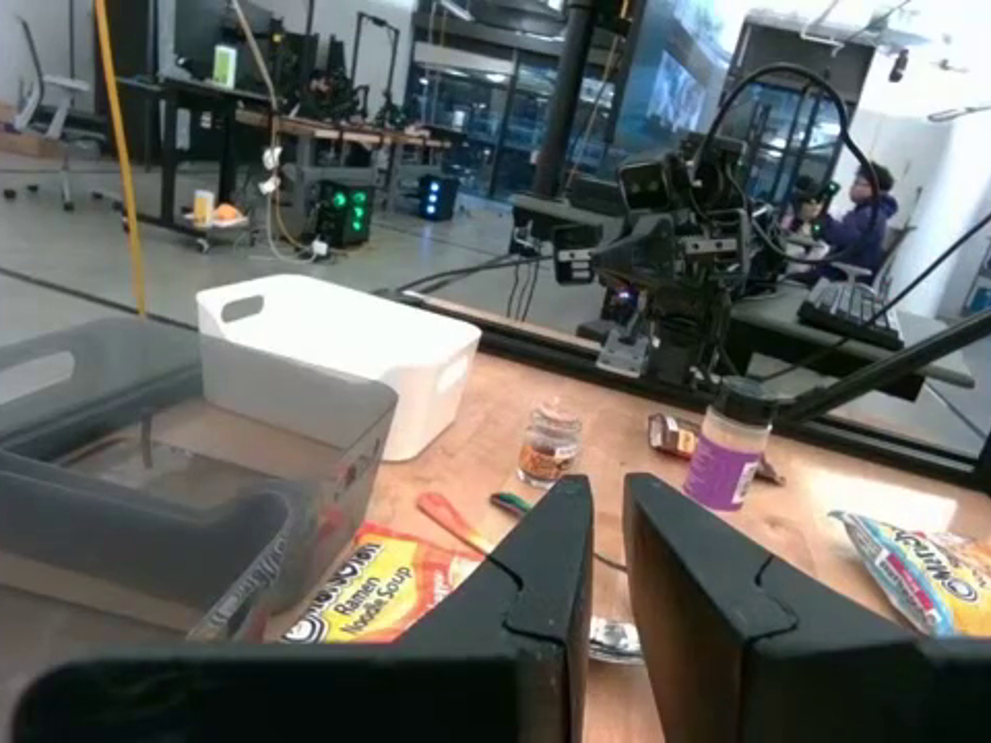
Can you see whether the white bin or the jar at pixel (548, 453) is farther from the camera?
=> white bin
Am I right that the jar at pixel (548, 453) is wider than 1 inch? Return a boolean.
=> True
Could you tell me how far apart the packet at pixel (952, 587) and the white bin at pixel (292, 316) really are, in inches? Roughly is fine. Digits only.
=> 22
